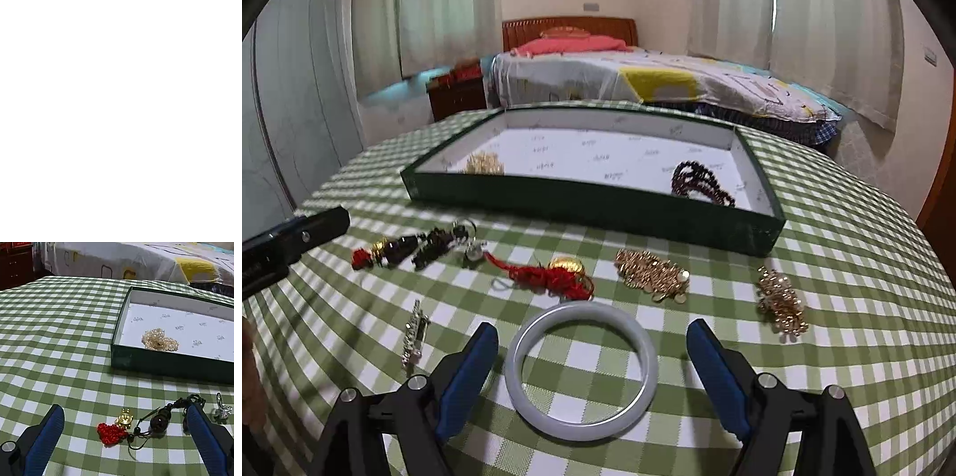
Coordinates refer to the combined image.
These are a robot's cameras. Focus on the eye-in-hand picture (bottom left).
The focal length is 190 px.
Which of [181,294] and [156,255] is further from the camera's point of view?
[156,255]

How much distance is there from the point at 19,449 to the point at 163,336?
0.788 ft

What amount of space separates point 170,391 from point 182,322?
0.176m

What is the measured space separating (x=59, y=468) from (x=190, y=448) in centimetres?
11.6

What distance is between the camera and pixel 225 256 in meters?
1.171

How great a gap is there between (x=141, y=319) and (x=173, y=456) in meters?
0.240

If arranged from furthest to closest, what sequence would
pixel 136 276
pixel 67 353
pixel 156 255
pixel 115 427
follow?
pixel 136 276
pixel 156 255
pixel 67 353
pixel 115 427

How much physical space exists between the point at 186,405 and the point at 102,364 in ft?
0.362

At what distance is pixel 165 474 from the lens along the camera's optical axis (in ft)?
0.448

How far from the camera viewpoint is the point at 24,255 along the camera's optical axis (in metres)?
1.668

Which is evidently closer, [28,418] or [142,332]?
[28,418]

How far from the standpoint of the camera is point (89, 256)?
3.201ft

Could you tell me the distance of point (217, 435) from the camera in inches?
2.93

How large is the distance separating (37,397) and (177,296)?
0.317m

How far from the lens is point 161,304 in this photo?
0.379 m

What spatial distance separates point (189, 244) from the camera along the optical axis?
143.6 centimetres

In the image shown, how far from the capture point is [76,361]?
240mm

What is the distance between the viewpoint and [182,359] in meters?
0.205

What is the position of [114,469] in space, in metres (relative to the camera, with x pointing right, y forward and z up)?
(-0.003, 0.140, -0.090)

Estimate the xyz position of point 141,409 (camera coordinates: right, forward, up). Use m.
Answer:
(0.024, 0.190, -0.051)

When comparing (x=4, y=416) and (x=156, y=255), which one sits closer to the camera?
(x=4, y=416)

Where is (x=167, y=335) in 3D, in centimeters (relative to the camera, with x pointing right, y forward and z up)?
(7.9, 29.7, 3.7)

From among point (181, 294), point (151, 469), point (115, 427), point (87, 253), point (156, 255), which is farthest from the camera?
point (87, 253)
